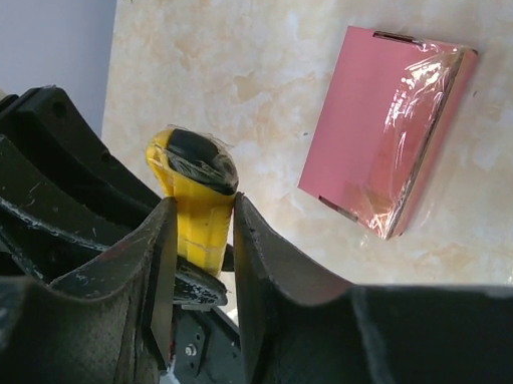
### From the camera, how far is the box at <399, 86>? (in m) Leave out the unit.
0.250

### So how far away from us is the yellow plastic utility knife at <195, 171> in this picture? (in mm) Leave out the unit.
130

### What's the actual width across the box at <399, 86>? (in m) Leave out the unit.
0.082

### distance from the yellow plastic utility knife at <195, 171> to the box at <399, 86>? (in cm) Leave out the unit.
17.8

